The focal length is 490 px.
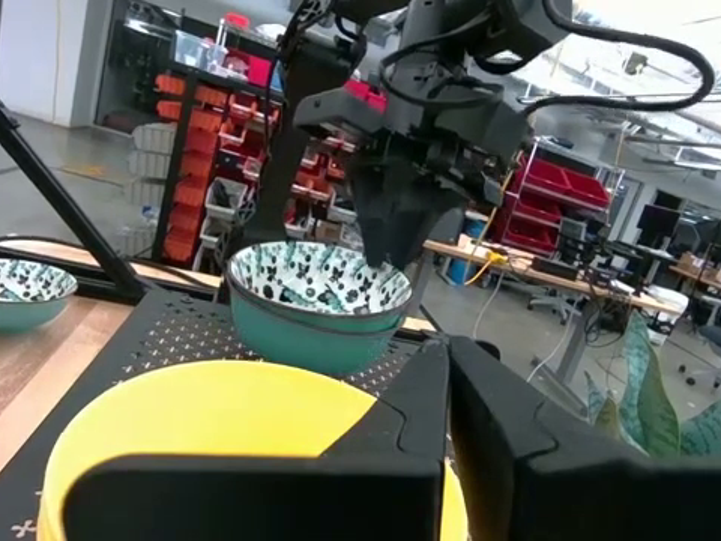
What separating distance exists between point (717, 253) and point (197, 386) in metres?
5.100

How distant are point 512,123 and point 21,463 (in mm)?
326

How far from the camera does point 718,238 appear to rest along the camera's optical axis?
4039mm

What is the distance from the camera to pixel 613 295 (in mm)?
2465

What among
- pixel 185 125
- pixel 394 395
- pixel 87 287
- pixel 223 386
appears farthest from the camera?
pixel 185 125

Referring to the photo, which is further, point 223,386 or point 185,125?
point 185,125

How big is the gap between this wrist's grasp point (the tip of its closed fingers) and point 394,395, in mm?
36

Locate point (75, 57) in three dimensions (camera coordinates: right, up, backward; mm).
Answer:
(-2614, 1959, -4604)

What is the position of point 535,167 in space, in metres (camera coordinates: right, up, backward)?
(1.620, 0.949, -4.350)

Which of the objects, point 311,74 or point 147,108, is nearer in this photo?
point 311,74

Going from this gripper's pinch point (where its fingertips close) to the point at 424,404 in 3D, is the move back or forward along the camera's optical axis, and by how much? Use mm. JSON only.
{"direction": "back", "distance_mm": 37}

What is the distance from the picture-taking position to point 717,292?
13.357 ft

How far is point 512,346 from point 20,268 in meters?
3.302

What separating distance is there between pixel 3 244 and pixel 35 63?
4912mm

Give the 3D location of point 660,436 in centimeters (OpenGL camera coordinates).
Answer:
(19.7, -10.9, -30.2)

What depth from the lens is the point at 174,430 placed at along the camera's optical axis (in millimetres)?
182

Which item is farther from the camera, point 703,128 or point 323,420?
point 703,128

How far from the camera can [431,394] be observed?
7.4 cm

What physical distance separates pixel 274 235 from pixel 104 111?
5014mm

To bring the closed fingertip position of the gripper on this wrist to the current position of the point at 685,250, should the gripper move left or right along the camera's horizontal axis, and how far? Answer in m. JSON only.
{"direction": "right", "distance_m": 2.902}

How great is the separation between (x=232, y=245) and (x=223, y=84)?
6.393 ft

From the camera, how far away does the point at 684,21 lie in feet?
12.896

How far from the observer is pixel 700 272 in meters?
4.027

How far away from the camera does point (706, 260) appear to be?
13.209 ft

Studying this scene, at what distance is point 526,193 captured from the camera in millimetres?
4334

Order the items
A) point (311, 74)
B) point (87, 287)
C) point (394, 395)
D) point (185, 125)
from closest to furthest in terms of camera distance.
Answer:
point (394, 395), point (311, 74), point (87, 287), point (185, 125)

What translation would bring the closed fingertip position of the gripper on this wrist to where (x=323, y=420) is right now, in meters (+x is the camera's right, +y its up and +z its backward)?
(-0.033, -0.043, -0.092)
